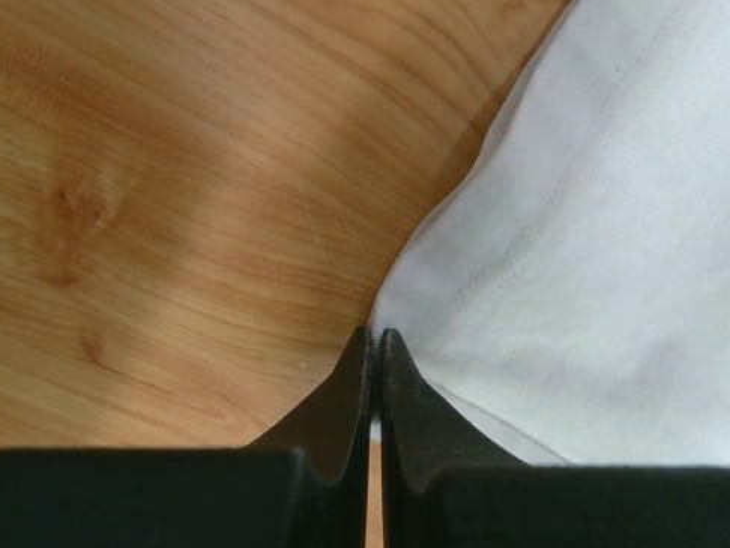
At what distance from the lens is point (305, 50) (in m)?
0.127

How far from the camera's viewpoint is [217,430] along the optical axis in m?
0.158

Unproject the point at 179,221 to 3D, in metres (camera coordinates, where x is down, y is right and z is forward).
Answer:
(-0.012, -0.043, 0.137)

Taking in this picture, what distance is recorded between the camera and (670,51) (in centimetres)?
13.7

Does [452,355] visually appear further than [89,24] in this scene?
Yes

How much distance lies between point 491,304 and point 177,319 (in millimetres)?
81

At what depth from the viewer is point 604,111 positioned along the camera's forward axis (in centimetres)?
14.2

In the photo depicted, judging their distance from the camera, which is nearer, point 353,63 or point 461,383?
point 353,63

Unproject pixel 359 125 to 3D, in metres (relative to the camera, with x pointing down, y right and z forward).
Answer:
(-0.034, -0.001, 0.133)

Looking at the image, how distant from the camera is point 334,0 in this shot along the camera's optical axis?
124 mm

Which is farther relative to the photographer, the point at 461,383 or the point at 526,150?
the point at 461,383

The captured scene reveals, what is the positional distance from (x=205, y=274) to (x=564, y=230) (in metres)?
0.091

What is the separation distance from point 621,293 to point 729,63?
63 mm

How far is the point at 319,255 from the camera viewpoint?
143 mm

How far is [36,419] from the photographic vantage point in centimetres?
15.2

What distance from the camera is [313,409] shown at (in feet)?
0.311

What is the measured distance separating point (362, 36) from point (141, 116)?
0.051 m

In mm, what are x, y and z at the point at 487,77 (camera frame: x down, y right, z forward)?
(-45, 28, 132)

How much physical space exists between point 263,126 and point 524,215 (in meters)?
0.068

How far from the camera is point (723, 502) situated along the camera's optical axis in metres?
0.031
